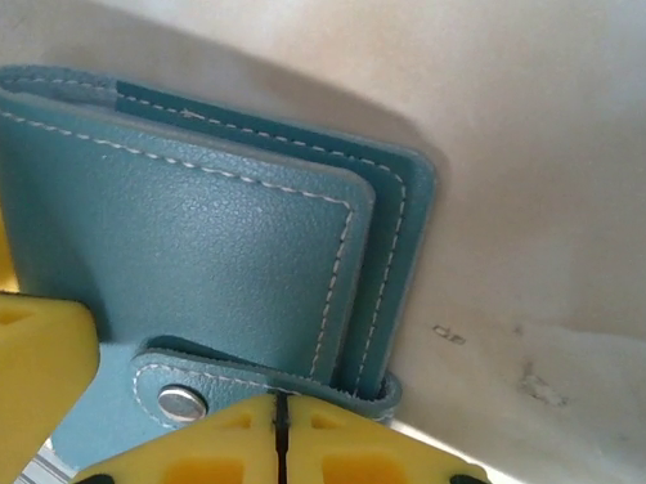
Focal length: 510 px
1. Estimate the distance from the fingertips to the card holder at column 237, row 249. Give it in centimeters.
3.6 centimeters
